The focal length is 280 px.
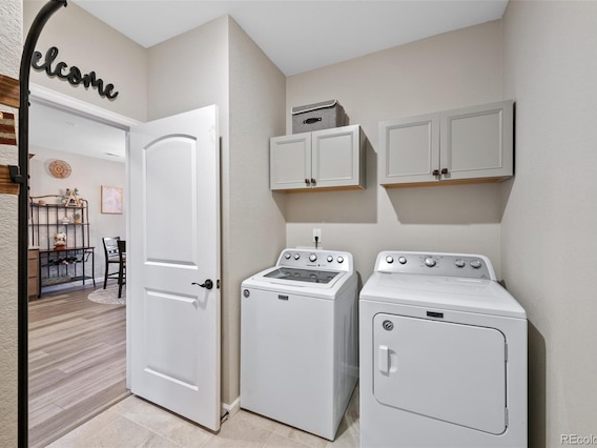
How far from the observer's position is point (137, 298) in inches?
81.5

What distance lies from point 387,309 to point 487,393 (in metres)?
0.55

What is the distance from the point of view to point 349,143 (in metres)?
2.07

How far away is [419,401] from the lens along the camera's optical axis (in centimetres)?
142

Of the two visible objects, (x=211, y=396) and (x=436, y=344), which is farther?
(x=211, y=396)

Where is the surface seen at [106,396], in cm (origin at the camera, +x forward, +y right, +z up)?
(208, -144, -130)

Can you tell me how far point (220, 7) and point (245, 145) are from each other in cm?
88

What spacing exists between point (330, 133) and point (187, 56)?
1.19m

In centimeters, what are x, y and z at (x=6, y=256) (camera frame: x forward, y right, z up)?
(85, -90, -10)

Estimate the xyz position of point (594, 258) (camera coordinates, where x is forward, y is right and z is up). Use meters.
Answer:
(0.92, 0.93, -0.11)

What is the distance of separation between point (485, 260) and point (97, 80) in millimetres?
2821

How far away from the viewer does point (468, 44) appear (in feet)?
6.76

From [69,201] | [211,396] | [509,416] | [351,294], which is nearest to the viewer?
[509,416]

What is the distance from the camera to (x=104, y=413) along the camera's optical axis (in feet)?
6.23

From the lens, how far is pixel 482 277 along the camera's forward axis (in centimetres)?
189

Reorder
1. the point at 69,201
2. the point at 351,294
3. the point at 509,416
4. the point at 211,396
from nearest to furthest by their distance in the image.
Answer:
the point at 509,416, the point at 211,396, the point at 351,294, the point at 69,201

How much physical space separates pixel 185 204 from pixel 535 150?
1960 mm

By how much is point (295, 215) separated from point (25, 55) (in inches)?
79.7

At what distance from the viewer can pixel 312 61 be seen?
2445mm

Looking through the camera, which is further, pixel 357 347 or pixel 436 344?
pixel 357 347

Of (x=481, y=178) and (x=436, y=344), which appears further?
(x=481, y=178)

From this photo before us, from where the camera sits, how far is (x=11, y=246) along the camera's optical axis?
33.9 inches

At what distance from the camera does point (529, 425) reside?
1.51m
